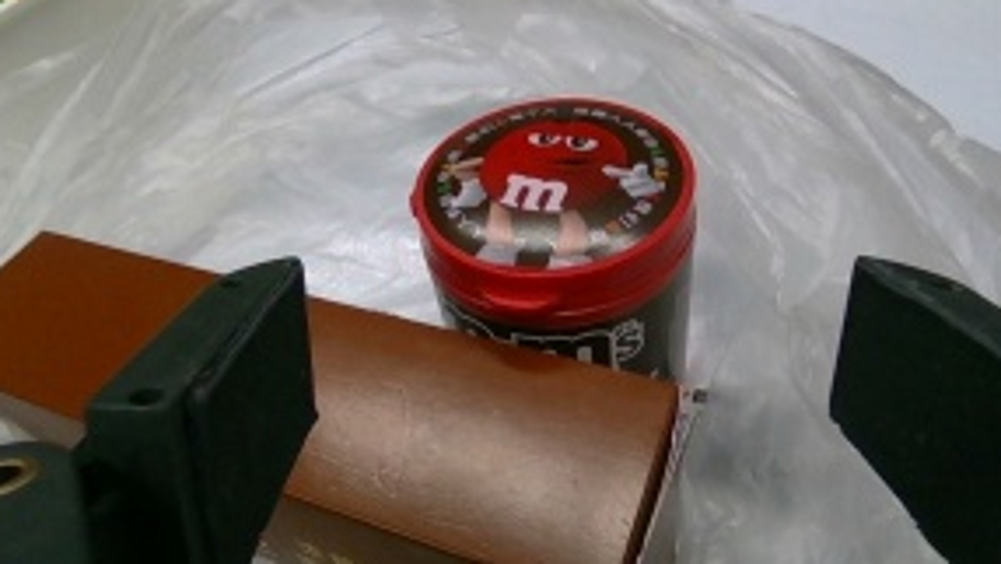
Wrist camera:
**What does the red-lidded candy tub at 551,232 measure across? [centimetres] Just the number.**
6.3

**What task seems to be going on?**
Reaching to grasp an object

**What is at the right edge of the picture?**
A black gripper finger

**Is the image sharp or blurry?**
Somewhat blurry

